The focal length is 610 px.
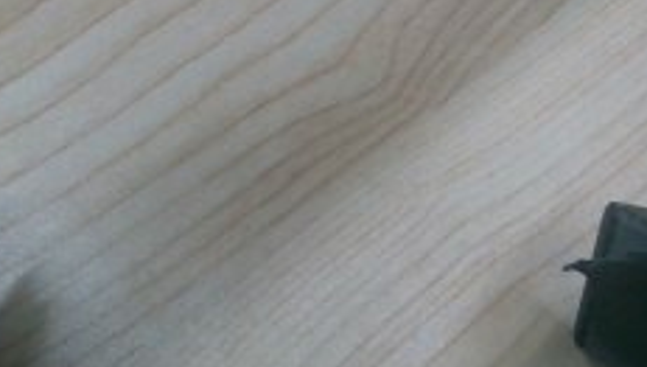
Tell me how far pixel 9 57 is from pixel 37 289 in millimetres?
47

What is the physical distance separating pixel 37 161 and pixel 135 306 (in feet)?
0.107

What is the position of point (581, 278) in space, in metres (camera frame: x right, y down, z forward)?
(0.042, 0.016, 0.107)

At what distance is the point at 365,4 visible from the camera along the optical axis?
12.7 cm

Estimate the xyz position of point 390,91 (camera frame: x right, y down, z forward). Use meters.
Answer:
(0.012, -0.017, 0.119)

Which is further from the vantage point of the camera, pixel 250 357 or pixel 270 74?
pixel 270 74

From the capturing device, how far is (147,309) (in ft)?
0.306

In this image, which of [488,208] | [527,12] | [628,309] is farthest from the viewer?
[527,12]

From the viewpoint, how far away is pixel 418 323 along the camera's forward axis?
0.326ft

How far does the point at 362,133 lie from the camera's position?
0.374 feet

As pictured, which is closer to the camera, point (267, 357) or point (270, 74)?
point (267, 357)

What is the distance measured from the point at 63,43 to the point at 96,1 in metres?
0.012

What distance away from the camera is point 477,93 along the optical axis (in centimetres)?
12.1

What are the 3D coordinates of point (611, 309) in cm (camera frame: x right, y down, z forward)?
(3.8, 1.7, 8.5)

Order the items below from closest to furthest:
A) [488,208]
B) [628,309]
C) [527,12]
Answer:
[628,309] → [488,208] → [527,12]

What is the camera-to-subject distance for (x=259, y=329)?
9.5cm

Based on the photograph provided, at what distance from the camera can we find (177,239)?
9.9cm

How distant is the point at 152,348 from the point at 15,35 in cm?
6.8

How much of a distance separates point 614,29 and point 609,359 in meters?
0.074

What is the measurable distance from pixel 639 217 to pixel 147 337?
7.1 centimetres

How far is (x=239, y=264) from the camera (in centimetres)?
9.9

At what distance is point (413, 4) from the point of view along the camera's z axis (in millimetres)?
129

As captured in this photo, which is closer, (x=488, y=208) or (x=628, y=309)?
(x=628, y=309)
